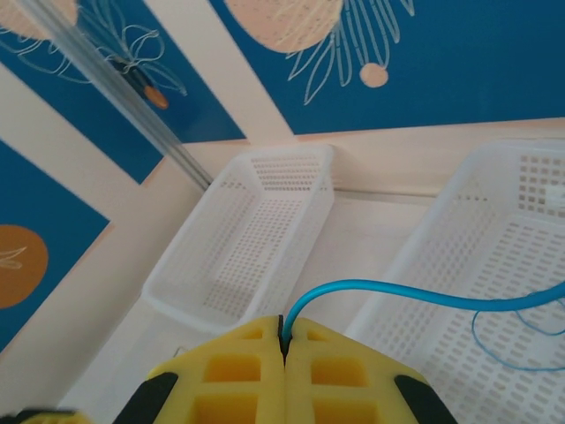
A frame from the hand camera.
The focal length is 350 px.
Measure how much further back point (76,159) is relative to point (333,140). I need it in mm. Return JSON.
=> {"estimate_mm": 157}
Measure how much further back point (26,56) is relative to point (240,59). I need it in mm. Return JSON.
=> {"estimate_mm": 126}
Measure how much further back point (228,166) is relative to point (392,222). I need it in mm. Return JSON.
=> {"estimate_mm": 167}
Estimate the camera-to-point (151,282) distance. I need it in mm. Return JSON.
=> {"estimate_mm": 595}
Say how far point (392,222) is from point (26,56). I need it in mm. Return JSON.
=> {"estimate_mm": 735}
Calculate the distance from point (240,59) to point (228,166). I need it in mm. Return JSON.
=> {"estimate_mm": 238}
